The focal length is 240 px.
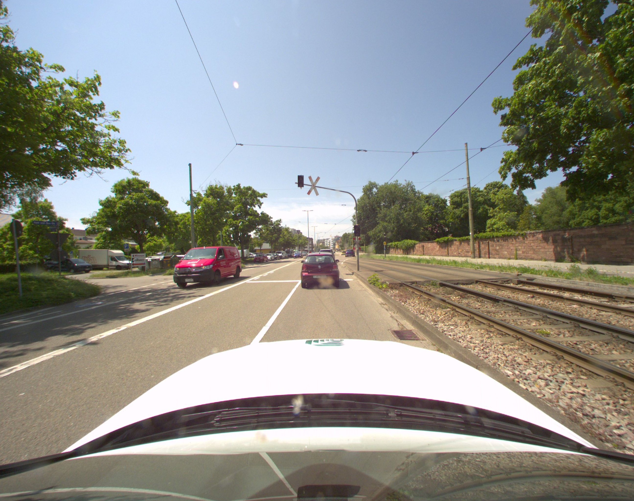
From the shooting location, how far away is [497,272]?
1175 centimetres

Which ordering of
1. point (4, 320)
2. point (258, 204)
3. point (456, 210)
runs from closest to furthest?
point (4, 320) → point (258, 204) → point (456, 210)

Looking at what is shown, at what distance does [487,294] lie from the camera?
754 centimetres

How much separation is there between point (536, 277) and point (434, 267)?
272 inches

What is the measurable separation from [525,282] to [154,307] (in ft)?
42.3

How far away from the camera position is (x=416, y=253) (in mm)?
37440

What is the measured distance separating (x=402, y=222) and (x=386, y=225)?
132 inches

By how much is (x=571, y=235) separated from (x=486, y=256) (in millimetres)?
7396

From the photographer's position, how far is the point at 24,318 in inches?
268

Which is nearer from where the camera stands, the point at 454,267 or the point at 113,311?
the point at 113,311

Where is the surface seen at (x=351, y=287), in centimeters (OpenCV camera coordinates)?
(123, 156, 988)

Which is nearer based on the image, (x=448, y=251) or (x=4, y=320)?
(x=4, y=320)

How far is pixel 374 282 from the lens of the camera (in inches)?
379

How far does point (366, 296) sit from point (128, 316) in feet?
21.7

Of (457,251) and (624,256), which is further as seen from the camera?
(457,251)

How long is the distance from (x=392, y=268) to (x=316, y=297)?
32.9 feet

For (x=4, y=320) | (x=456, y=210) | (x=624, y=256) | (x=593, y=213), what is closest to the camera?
(x=4, y=320)

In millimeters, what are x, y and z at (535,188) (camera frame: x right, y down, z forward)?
(13394, -3718, 14821)

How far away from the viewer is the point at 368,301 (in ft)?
22.8

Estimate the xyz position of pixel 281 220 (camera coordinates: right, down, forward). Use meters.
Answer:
(-9.85, -6.93, 58.99)

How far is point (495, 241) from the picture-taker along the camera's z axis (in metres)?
20.0

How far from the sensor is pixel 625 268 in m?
10.2

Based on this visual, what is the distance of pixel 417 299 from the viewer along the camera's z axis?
724 centimetres
